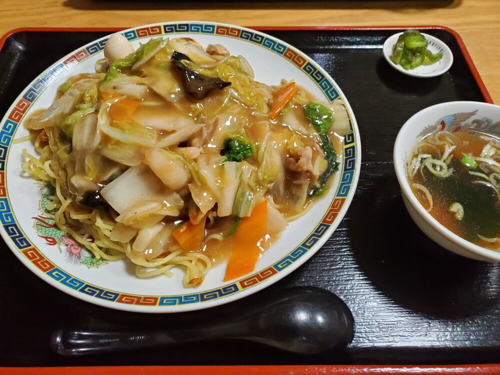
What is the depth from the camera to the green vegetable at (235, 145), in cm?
25.3
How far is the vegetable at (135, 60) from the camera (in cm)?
30.5
